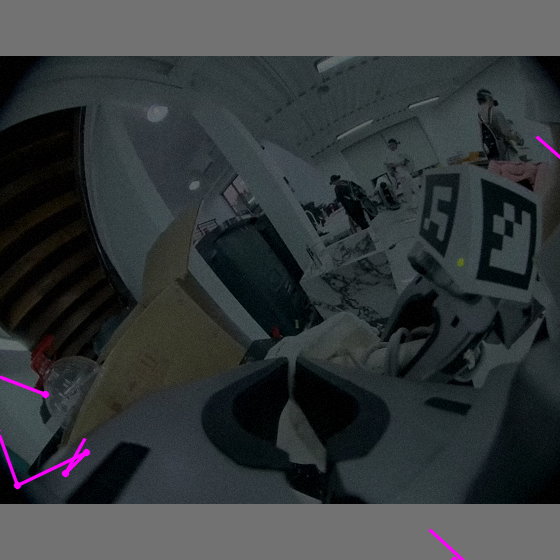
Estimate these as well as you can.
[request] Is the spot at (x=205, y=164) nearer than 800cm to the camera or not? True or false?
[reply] True
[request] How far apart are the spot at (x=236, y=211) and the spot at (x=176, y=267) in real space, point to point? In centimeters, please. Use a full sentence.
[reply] Measured in 3D, the distance from the spot at (x=236, y=211) to the spot at (x=176, y=267) is 602.0cm.
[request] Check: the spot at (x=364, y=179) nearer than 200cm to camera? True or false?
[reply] False
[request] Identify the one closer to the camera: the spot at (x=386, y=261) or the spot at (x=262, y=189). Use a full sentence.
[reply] From the camera's viewpoint, the closer of the spot at (x=386, y=261) and the spot at (x=262, y=189) is the spot at (x=386, y=261).
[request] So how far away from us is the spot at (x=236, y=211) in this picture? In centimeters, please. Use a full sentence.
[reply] The estimated depth of the spot at (x=236, y=211) from the camera is 553.7cm.
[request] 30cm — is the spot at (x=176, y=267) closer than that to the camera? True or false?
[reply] False
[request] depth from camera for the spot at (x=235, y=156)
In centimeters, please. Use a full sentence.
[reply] The spot at (x=235, y=156) is at a depth of 101.9cm.
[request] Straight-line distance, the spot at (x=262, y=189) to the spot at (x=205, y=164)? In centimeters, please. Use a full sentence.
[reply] The segment joining the spot at (x=262, y=189) and the spot at (x=205, y=164) has a length of 550.6cm.
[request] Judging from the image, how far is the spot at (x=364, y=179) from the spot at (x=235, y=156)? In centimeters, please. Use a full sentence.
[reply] The Euclidean distance from the spot at (x=364, y=179) to the spot at (x=235, y=156) measures 469.8cm.
